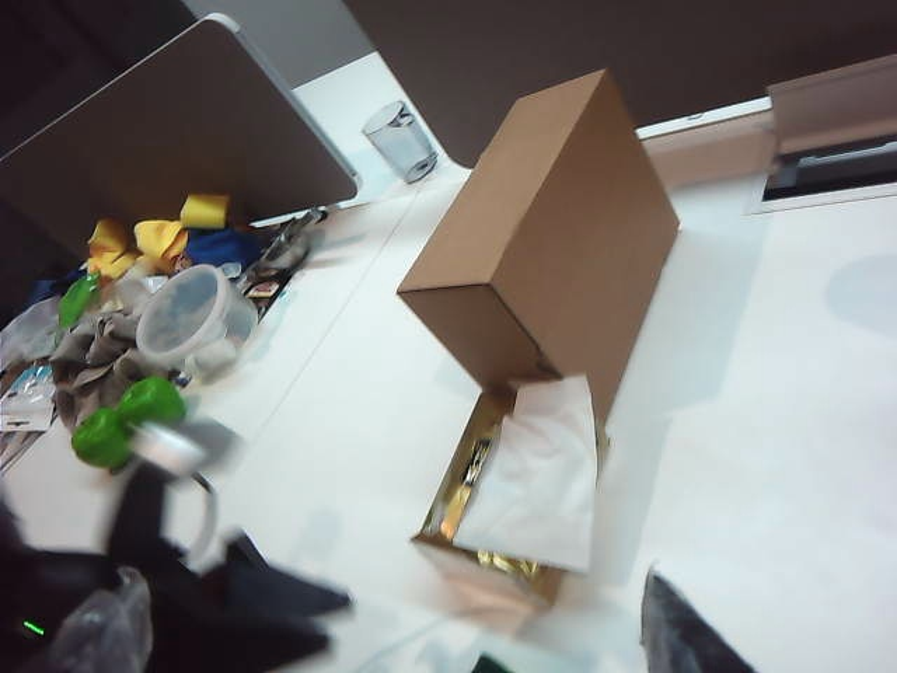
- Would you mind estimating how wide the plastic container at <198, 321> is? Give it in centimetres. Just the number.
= 15.5
